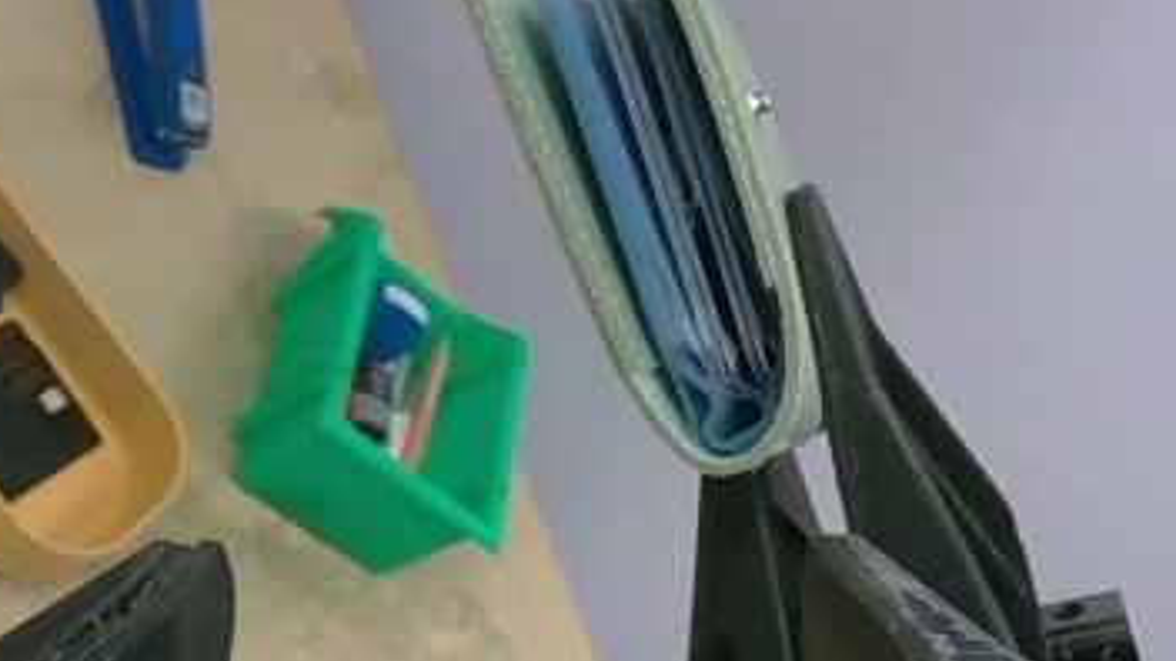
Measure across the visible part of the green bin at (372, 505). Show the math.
True size ≈ 13.2 cm
Edges: (272, 363), (515, 436)
Size in pixels = √((515 - 272)² + (436 - 363)²) = 254 px
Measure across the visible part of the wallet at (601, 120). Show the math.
True size ≈ 3.0 cm
Edges: (521, 145), (748, 75)
Size in pixels = √((748 - 521)² + (145 - 75)²) = 238 px
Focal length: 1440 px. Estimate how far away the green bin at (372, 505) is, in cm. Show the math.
Depth = focal length × true size / size in pixels = 1440 × 13.2 / 254 = 74.8 cm
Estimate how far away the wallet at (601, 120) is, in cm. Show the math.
Depth = focal length × true size / size in pixels = 1440 × 3.0 / 238 = 18.2 cm
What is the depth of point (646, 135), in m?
0.177
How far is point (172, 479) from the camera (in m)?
0.620
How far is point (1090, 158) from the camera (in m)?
0.711
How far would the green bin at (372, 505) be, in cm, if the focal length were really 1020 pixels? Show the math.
Depth = focal length × true size / size in pixels = 1020 × 13.2 / 254 = 53.0 cm
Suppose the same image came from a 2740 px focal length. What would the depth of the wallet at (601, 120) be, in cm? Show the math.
Depth = focal length × true size / size in pixels = 2740 × 3.0 / 238 = 34.5 cm
